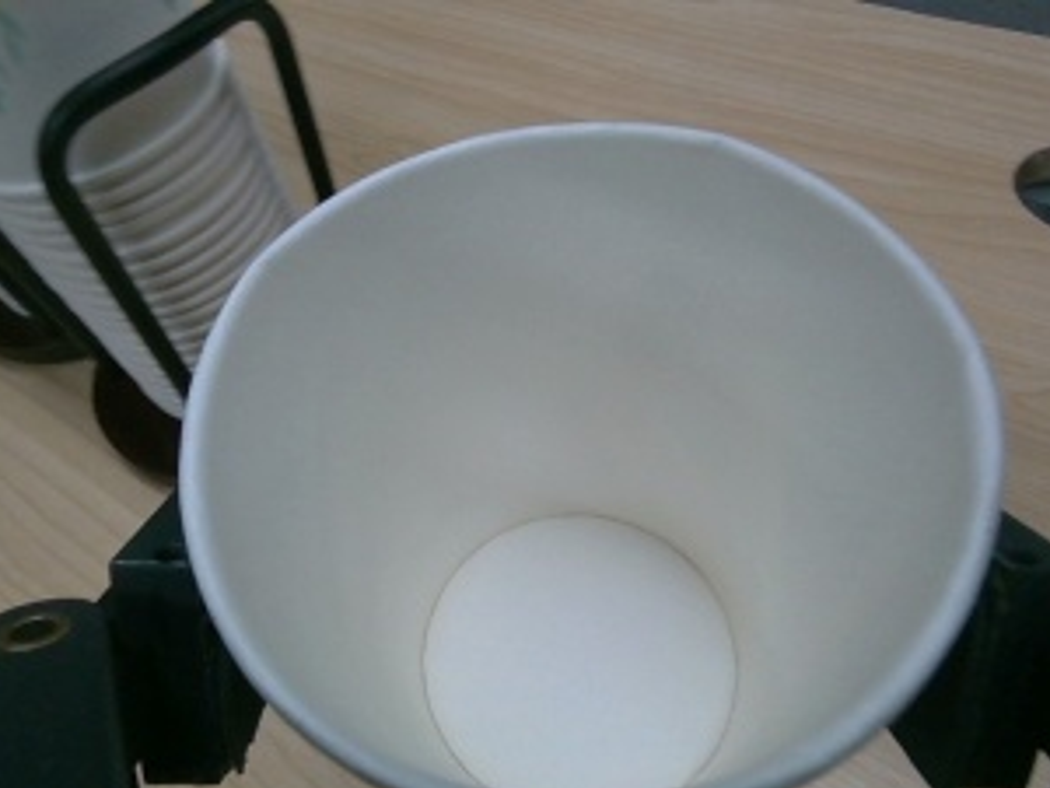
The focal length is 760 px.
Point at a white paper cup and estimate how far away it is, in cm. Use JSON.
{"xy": [593, 474], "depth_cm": 11.9}
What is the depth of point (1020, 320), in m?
0.243
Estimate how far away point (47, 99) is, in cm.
15.4
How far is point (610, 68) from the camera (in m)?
0.342
